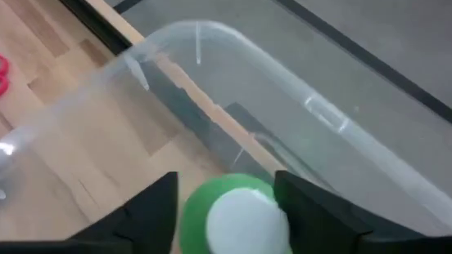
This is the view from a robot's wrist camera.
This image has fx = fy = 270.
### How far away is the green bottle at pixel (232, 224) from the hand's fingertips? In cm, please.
2.5 cm

